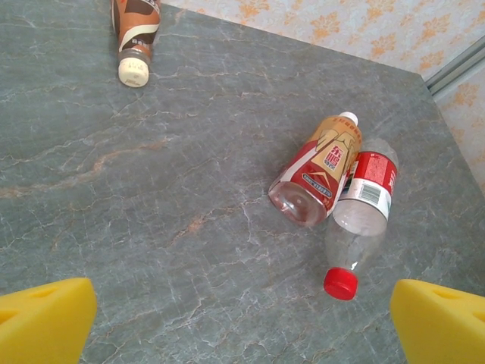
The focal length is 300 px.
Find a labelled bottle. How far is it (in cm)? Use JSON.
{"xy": [305, 191], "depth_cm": 30.6}
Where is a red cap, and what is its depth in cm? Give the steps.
Position in the image: (341, 282)
Edge pixels: (324, 279), (356, 287)
Size in pixels = √((356 - 324)² + (287 - 279)²) = 33 px
Actual size ≈ 3.1 cm
Distance from the camera = focal length · actual size / size in pixels = 300 · 3.1 / 33 = 28.2 cm
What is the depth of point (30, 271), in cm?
23.6
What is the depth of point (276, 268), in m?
0.322
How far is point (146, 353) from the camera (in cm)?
24.3
